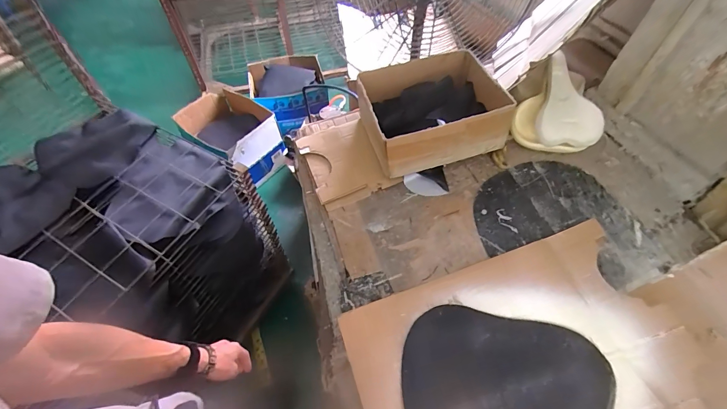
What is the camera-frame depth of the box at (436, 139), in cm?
86.8
